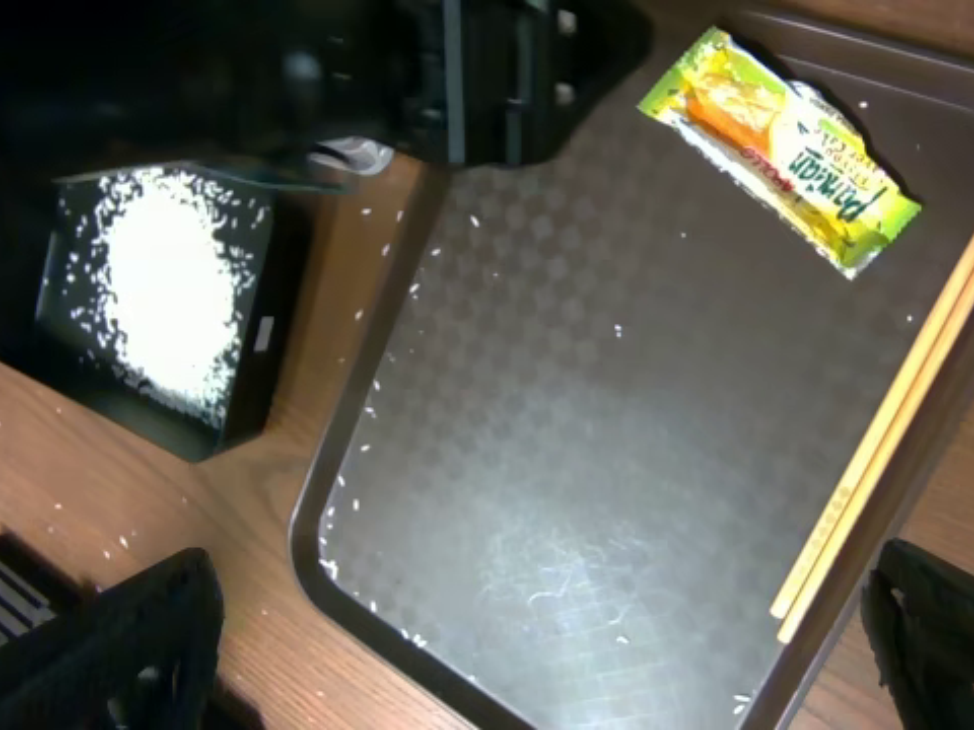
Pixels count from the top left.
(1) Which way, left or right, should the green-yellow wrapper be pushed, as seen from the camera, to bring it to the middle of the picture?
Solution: Left.
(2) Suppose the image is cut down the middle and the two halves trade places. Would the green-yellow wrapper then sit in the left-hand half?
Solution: Yes.
